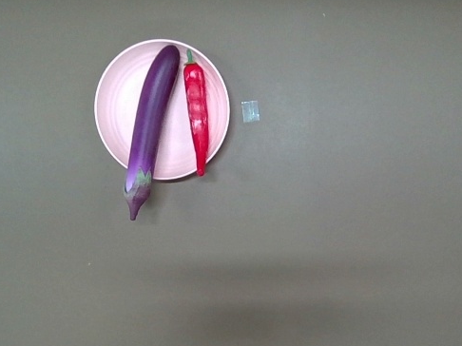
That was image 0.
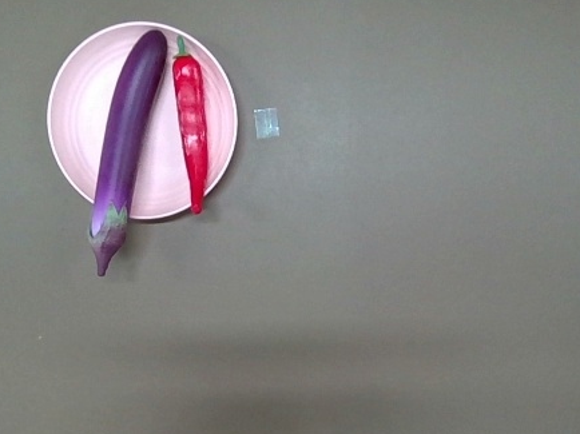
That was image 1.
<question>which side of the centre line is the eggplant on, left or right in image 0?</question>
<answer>left</answer>
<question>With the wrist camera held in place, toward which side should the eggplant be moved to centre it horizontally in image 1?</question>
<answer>right</answer>
